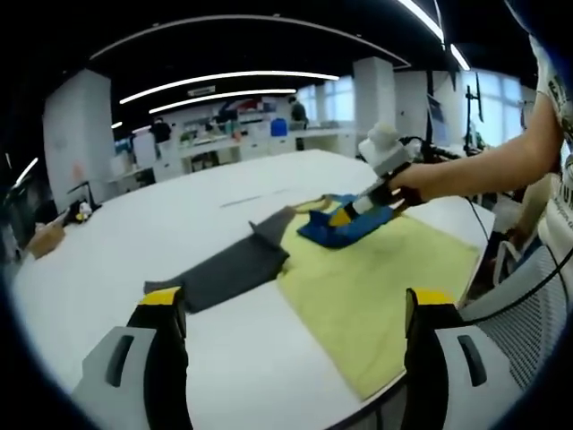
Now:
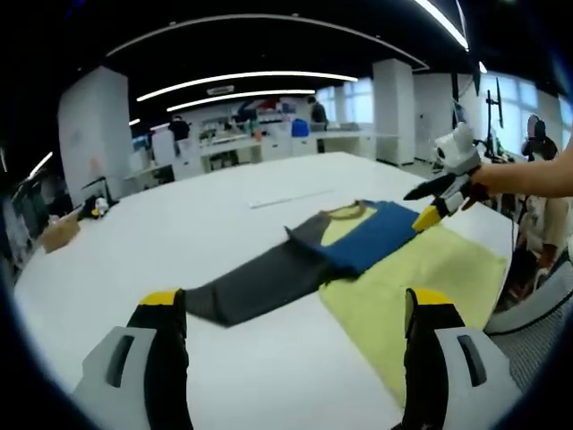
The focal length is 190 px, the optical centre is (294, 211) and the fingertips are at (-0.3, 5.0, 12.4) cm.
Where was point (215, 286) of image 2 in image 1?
[184, 278]
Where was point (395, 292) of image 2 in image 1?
[352, 280]
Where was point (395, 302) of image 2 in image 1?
[352, 289]
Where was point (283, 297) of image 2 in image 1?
[243, 286]
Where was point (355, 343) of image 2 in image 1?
[309, 330]
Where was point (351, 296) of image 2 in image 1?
[307, 284]
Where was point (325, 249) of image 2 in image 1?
[286, 241]
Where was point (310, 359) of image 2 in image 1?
[265, 343]
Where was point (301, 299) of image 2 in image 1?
[259, 287]
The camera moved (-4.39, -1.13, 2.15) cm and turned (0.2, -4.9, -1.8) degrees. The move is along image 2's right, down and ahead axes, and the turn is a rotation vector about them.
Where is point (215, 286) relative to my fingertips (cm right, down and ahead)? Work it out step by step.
Match in image 1: (184, 278)
Lens distortion: too large to triangulate
Depth by eye ≈ 27.8 cm
Right of the camera ≈ -13.1 cm
Down from the camera ≈ 12.5 cm
Offset = (right, down, depth) − fingertips = (-13.1, 12.5, 27.8) − (-0.3, 5.0, 12.4) = (-12.8, 7.5, 15.4) cm
Would closing now pinch that exact spot? no
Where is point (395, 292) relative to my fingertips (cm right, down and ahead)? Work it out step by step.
Match in image 1: (352, 280)
Lens distortion: too large to triangulate
Depth by eye ≈ 25.0 cm
Right of the camera ≈ 15.9 cm
Down from the camera ≈ 12.8 cm
Offset = (right, down, depth) − fingertips = (15.9, 12.8, 25.0) − (-0.3, 5.0, 12.4) = (16.2, 7.8, 12.6) cm
Would closing now pinch that exact spot? no
